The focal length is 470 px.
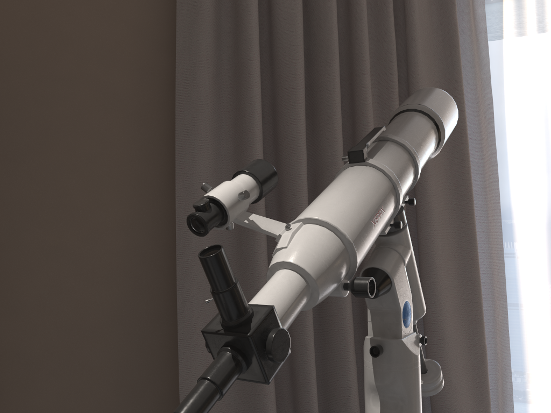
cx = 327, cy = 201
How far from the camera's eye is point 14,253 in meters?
1.19

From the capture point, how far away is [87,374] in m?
1.22

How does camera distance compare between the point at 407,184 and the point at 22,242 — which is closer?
the point at 407,184

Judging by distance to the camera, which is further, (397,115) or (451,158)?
(451,158)

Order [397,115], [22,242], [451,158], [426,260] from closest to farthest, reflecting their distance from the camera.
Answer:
[397,115]
[22,242]
[426,260]
[451,158]

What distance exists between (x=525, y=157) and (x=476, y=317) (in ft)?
2.15

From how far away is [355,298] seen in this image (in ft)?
4.59

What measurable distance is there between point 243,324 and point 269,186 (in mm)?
212

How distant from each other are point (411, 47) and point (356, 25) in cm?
19

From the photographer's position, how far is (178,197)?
125cm

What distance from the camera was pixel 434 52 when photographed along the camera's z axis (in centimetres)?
155

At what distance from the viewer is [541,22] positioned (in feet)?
6.04

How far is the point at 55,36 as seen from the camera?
49.7 inches

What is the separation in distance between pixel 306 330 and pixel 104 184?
668mm

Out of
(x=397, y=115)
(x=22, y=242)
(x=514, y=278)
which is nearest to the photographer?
(x=397, y=115)

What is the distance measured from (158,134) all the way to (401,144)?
84 centimetres

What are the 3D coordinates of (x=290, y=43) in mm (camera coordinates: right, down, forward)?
(-105, -450, 1343)

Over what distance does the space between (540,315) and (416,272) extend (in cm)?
109

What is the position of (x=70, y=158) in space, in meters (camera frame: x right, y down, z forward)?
(-0.68, -0.11, 1.25)

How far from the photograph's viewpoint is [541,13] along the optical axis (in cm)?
185

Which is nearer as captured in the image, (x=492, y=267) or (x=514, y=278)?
(x=492, y=267)

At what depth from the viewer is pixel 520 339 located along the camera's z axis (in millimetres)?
1651

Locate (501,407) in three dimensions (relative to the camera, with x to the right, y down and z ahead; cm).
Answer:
(54, 64, 148)
